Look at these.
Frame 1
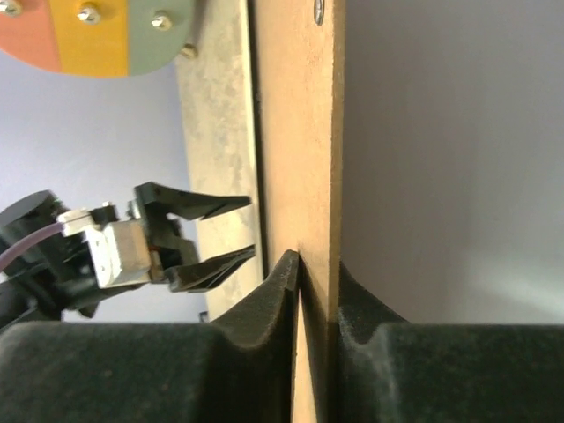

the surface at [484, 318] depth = 18.1cm.
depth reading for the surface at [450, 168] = 18.7cm.
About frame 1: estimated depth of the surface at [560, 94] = 13.5cm.
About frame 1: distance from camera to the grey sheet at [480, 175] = 17.2cm.
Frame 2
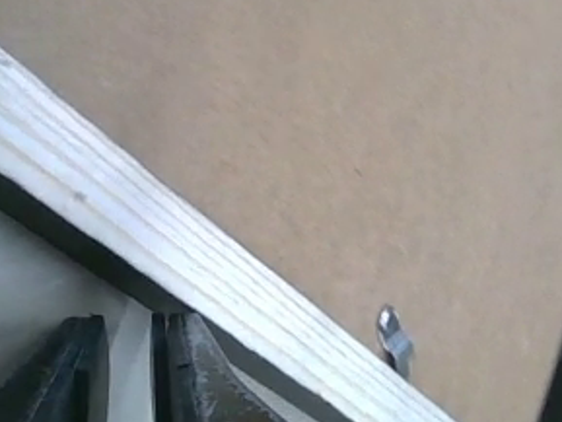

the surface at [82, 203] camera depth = 13.5cm.
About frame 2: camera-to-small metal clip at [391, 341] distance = 21.4cm.
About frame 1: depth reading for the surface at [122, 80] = 71.8cm.
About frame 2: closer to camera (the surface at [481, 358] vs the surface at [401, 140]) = The surface at [401, 140].
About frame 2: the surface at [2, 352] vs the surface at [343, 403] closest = The surface at [2, 352].
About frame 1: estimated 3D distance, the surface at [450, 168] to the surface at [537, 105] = 5.0cm.
